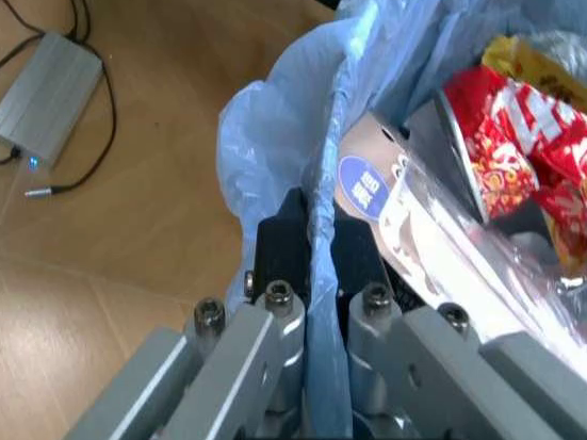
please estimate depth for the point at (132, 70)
94.9 cm.
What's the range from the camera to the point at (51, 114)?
79.3 cm.
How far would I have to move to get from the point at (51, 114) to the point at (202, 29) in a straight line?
48.8 cm.
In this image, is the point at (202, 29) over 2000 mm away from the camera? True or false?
False.
